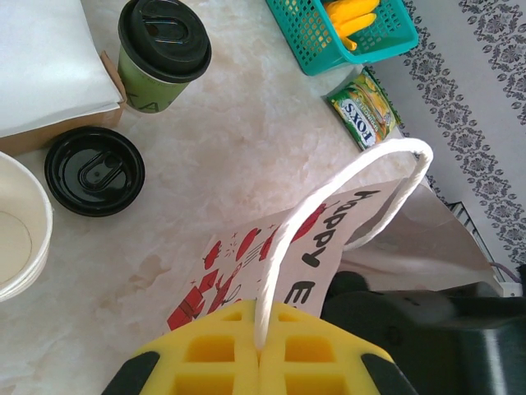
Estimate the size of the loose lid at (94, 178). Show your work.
True size ≈ 9.0 cm
Endpoints: (94, 127), (94, 216)
Size in the image = 216 - 127 = 89 px
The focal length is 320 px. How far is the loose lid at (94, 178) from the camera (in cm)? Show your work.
Distance = focal length * true size / size in the image = 320 * 9.0 / 89 = 32.4 cm
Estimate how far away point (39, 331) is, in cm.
29.0
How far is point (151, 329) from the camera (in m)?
0.340
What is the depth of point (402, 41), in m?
0.610
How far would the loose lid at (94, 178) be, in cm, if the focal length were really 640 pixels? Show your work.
Distance = focal length * true size / size in the image = 640 * 9.0 / 89 = 64.7 cm
